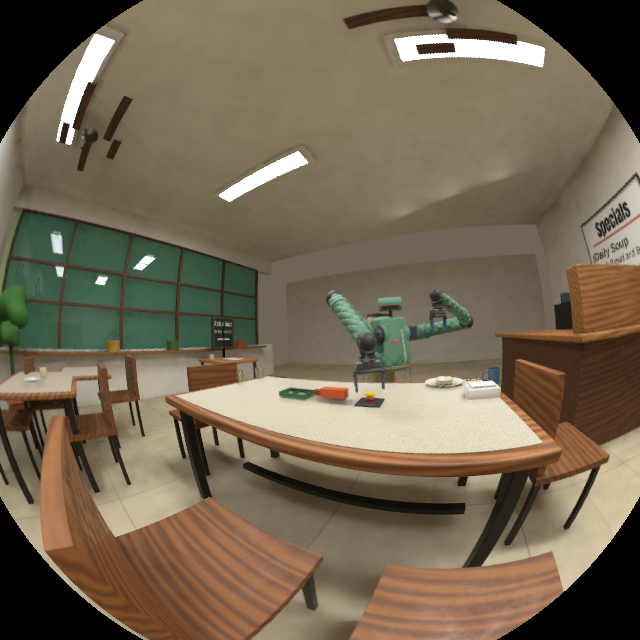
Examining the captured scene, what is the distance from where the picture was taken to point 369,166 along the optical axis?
252.5cm

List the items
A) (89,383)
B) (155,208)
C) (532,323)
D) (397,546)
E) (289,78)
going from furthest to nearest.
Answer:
(532,323) → (155,208) → (89,383) → (289,78) → (397,546)

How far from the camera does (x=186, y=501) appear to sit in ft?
2.91

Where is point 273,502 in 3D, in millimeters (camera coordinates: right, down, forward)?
(-296, 1160, 1042)

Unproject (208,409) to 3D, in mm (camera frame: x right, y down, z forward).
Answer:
(-508, 408, 859)

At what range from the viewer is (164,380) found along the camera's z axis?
3.32m

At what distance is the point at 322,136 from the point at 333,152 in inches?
12.73

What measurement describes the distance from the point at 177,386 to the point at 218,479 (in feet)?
10.15

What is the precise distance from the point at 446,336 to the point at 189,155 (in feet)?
25.37

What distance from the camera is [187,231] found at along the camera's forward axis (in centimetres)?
390.2

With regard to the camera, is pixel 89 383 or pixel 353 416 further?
pixel 89 383

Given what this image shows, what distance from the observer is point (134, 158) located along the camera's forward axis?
1.57 m

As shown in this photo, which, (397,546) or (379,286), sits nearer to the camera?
(397,546)

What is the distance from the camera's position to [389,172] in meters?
2.62

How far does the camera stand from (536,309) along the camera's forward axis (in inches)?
188.15

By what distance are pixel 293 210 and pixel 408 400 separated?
12.411ft

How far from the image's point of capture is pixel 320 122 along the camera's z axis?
1751 mm

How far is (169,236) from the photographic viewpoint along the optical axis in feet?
11.53

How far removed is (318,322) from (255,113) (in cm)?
737.0

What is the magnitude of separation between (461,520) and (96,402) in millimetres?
4558

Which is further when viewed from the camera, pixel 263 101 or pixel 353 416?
pixel 263 101

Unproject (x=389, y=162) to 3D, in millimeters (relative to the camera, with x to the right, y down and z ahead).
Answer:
(962, -2180, 2402)

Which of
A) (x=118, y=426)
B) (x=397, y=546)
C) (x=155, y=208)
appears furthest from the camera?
(x=155, y=208)
